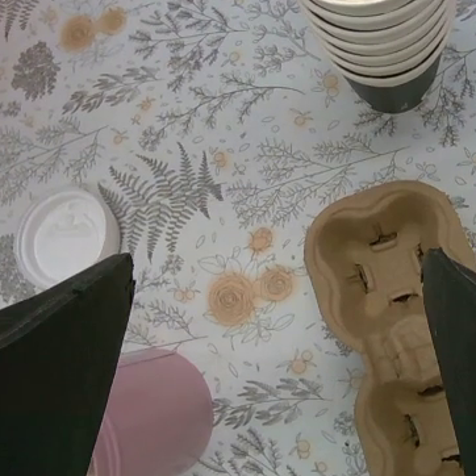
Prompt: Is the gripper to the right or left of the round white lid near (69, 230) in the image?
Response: Right

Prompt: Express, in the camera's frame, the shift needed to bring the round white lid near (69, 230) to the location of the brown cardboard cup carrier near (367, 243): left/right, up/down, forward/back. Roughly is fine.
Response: 257 millimeters to the right; 4 millimeters down; 93 millimeters back

